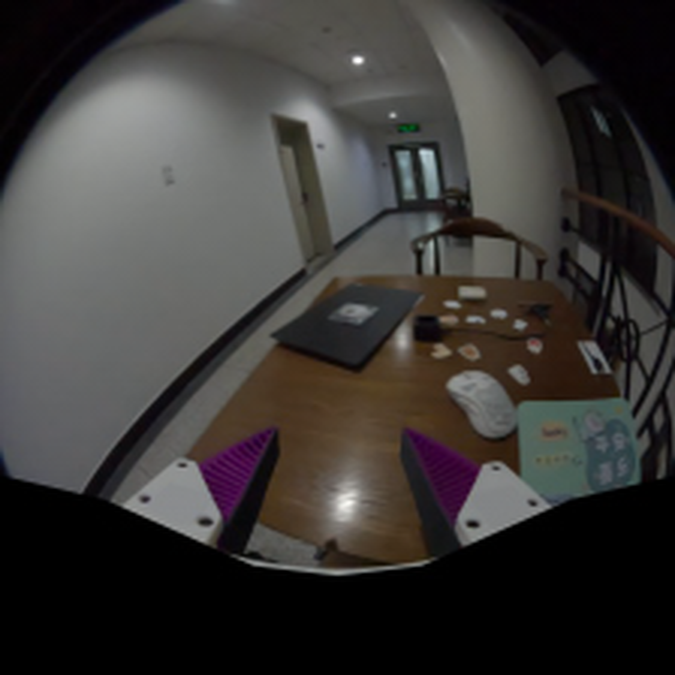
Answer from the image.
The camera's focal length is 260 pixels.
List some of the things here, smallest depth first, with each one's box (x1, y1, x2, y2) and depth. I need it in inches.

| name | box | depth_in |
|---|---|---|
| white computer mouse | [446, 371, 518, 440] | 11.7 |
| small sticker | [527, 338, 542, 356] | 15.8 |
| small sticker | [458, 344, 482, 362] | 16.7 |
| small sticker | [431, 344, 452, 359] | 17.8 |
| small black box | [413, 316, 443, 341] | 18.6 |
| small sticker | [440, 313, 458, 328] | 20.8 |
| black laptop | [271, 283, 422, 371] | 21.9 |
| white box | [458, 286, 488, 301] | 22.9 |
| wooden chair | [410, 217, 548, 280] | 46.5 |
| wooden chair | [443, 187, 470, 217] | 137.1 |

